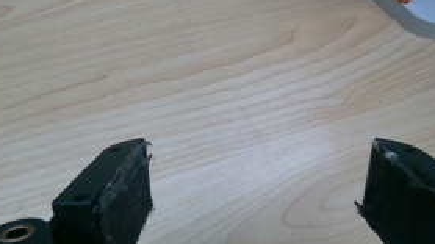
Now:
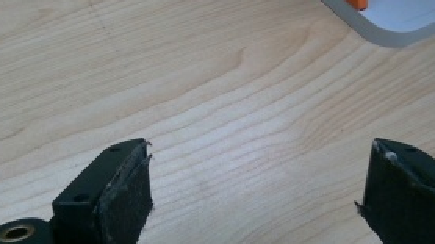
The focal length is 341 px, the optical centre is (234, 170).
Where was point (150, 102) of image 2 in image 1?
[214, 64]
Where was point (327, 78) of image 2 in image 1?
[370, 59]
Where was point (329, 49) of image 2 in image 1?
[372, 35]
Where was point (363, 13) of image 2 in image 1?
[406, 5]
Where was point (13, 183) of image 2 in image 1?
[98, 117]
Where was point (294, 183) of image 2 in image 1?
[337, 139]
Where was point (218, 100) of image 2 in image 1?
[273, 68]
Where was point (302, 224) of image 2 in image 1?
[342, 171]
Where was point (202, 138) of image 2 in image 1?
[258, 96]
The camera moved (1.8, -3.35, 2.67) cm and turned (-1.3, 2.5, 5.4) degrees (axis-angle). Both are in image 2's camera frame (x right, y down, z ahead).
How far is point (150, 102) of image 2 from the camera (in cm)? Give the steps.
Same point in image 1: (214, 64)
Lens distortion: small
With the camera's turn undone = (214, 64) rotated by (1.3, -2.5, -5.4) degrees = (188, 58)
Disparity in y = 58 - 102 = -44 px
Pixels from centre = 58 - 170 = -112 px
Depth = (focal length * move down - pixels from centre * move ahead) / disparity = (341 * (-3.35) - (-112) * 2.67) / (-44) = (-1142.35 - (-299.04)) / (-44) = -843.31 / (-44) = 19.2 cm
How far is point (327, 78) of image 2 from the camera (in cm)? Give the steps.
Same point in image 1: (370, 59)
Lens distortion: small
With the camera's turn undone = (370, 59) rotated by (1.3, -2.5, -5.4) degrees = (343, 41)
Disparity in y = 41 - 78 = -37 px
Pixels from centre = 41 - 170 = -129 px
Depth = (focal length * move down - pixels from centre * move ahead) / disparity = (341 * (-3.35) - (-129) * 2.67) / (-37) = (-1142.35 - (-344.43)) / (-37) = -797.92 / (-37) = 21.6 cm
